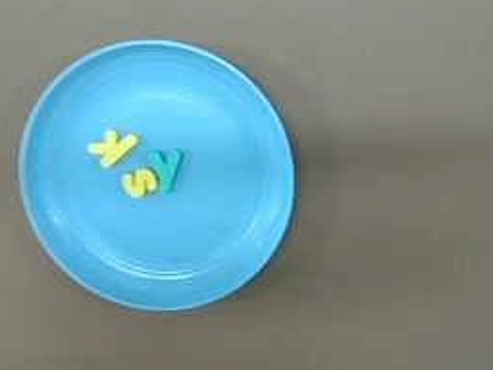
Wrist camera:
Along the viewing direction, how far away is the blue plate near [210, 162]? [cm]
Around 54.5 centimeters.

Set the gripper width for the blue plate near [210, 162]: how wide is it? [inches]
Around 7.8 inches.

